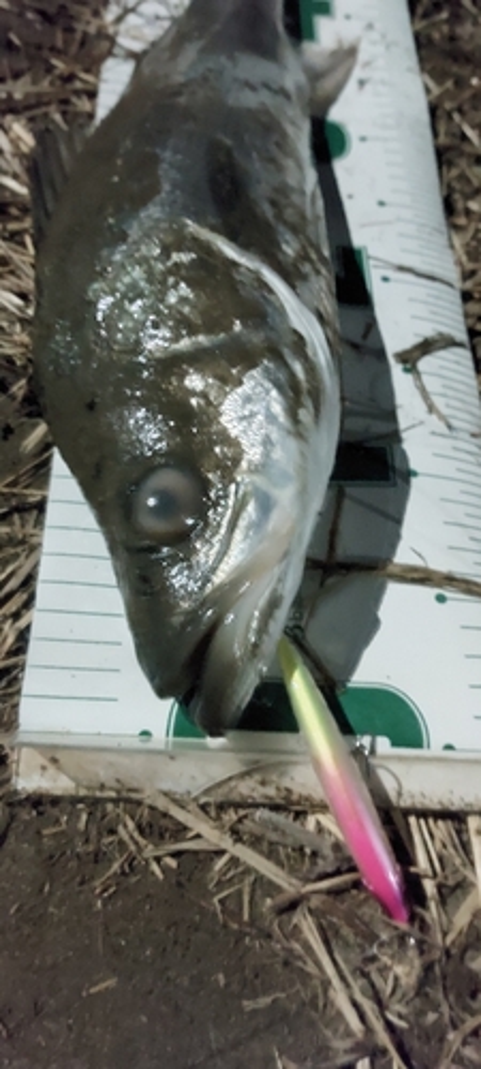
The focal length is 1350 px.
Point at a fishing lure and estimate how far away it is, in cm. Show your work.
Position in the image: (343, 785)
Edge pixels: (281, 640), (402, 922)
Size in the image = √((402 - 281)² + (922 - 640)²) = 307 px
Actual size ≈ 9.0 cm
Distance from the camera = focal length × actual size / size in the image = 1350 × 9.0 / 307 = 39.6 cm
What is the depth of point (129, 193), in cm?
40.9
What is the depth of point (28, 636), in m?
0.441
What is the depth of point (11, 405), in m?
0.486
